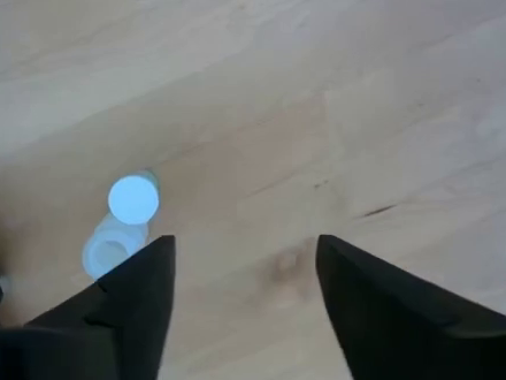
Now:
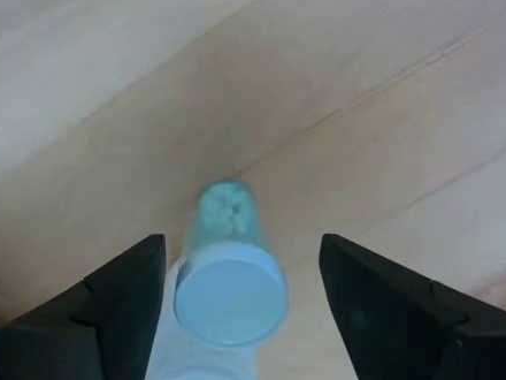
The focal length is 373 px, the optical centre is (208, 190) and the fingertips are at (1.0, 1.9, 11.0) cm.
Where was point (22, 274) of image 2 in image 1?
[11, 210]
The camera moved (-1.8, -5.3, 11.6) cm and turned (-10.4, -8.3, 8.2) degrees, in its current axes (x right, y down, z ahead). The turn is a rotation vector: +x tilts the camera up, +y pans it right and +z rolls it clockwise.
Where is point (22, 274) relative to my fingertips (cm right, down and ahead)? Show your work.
Match in image 1: (11, 210)
Lens distortion: small
Corrected for the turn = (11, 210) rotated by (10.4, 8.3, -8.2) degrees = (75, 166)
Parallax in y = 166 - 274 = -108 px
Pixels from centre = 166 - 190 = -24 px
Depth = (focal length * move down - pixels from centre * move ahead) / parallax = (373 * (-5.3) - (-24) * 11.6) / (-108) = (-1976.9 - (-278.4)) / (-108) = -1698.5 / (-108) = 15.7 cm
Right of the camera = (x - centre x) * depth / focal length = (22 - 208) * 15.7 / 373 = -7.8 cm
Down from the camera = (y - centre y) * depth / focal length = (274 - 190) * 15.7 / 373 = 3.5 cm
From the fingertips = (right, down, depth) - fingertips = (-7.8, 3.5, 15.7) - (1.0, 1.9, 11.0) = (-8.8, 1.6, 4.7) cm
Between the fingers? no
